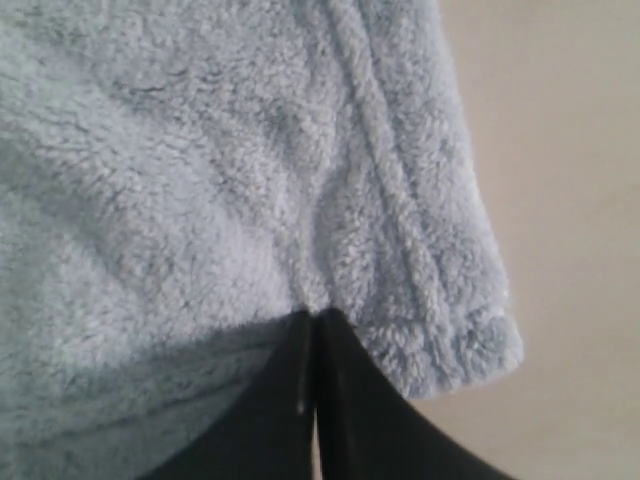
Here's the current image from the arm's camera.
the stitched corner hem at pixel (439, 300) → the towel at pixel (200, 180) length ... 6 cm
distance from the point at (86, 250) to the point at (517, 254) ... 10 cm
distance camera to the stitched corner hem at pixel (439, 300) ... 11 cm
